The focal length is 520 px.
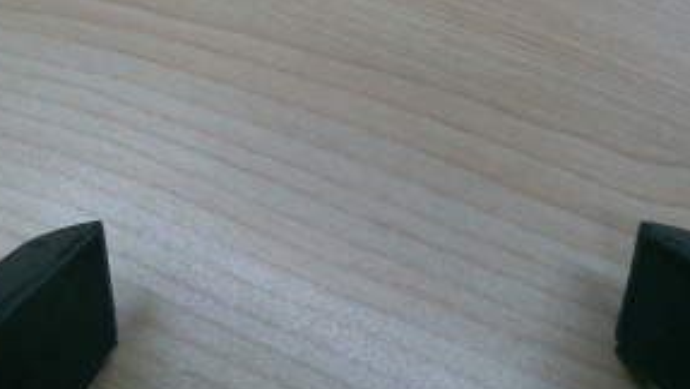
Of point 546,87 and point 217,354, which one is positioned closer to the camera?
point 217,354

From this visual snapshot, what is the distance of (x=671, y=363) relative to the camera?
0.250ft

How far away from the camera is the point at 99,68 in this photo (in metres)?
0.123

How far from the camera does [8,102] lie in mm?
118

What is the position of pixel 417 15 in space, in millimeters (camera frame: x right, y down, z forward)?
(18, -45, 135)

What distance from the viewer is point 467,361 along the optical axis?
0.311 ft

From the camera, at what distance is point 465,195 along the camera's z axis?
111 millimetres

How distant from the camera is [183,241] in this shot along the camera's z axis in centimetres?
10.3

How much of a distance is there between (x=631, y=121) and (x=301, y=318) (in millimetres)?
86

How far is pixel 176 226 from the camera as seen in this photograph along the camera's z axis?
0.344 feet

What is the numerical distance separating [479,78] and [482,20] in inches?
0.74

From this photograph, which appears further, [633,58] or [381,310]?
[633,58]

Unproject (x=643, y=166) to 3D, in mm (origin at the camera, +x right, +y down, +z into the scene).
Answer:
(64, -6, 116)

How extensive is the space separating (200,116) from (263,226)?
0.104 ft

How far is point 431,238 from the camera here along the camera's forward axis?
10.6 centimetres

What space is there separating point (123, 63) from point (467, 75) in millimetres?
83

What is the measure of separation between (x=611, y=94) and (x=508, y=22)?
3.1 cm

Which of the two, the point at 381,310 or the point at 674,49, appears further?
the point at 674,49

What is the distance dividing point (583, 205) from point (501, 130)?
2.3 cm

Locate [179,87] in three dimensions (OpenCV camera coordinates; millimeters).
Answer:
(-39, -25, 121)

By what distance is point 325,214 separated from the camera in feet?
0.353
